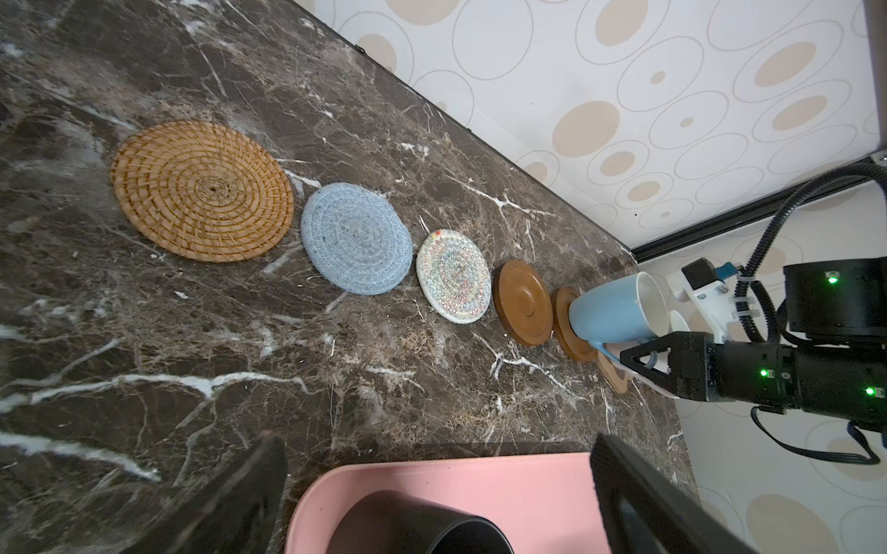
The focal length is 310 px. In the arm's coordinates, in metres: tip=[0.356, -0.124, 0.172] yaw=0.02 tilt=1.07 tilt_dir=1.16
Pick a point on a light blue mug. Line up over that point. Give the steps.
Light blue mug: at (612, 312)
Where the gripper would land: (287, 450)
Offset right in the image ≈ 0.348 m
Offset up in the image ≈ 0.144 m
Image right, in the arm's axes = (cos(yaw), sin(yaw)) = (cos(0.02), sin(0.02)) = (1.000, 0.020)
Image up, in the arm's axes = (-sin(yaw), cos(yaw)) = (-0.020, 1.000)
Move = offset right * image right + offset up * image up = 0.348 * (1.000, 0.020) + 0.144 * (-0.020, 1.000) = (0.345, 0.151) m
New position = tip + move = (0.356, -0.124) + (0.345, 0.151) = (0.701, 0.027) m
Distance to move = sqrt(0.345^2 + 0.151^2) = 0.377 m
Lined up before moving (within 0.02 m)? 0.377 >= 0.02, so no
